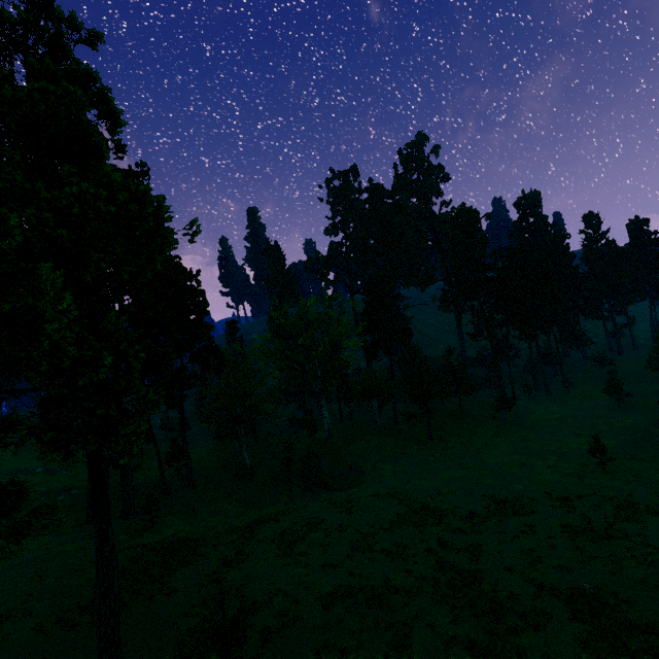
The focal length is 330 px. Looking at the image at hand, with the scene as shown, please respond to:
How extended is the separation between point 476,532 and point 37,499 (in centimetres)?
4876

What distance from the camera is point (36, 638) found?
1981 centimetres

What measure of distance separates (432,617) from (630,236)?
314 ft

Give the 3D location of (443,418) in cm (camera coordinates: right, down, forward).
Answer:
(1905, 1491, 5516)

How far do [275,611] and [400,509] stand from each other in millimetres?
14803

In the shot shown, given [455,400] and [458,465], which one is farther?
[455,400]

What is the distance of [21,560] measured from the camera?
2786 cm

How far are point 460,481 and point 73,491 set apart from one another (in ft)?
157

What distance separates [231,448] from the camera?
58.6m

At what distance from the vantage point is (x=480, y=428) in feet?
165

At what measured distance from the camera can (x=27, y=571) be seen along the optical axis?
86.1ft

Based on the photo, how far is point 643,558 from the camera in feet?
64.4

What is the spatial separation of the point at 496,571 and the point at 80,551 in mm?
33754

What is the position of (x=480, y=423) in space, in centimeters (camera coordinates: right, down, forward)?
(2383, 1489, 5206)

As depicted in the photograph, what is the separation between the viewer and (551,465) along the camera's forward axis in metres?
36.1

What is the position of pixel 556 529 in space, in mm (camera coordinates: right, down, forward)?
(17248, 15214, 25031)

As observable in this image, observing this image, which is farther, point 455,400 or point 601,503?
point 455,400

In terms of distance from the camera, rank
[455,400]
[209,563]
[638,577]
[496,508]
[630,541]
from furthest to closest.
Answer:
1. [455,400]
2. [496,508]
3. [209,563]
4. [630,541]
5. [638,577]

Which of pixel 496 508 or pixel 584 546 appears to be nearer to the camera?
pixel 584 546

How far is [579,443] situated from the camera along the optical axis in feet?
133

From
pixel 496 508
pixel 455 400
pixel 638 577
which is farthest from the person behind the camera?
pixel 455 400

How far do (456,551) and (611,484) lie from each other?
714 inches

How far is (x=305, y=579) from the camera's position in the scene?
22891 millimetres
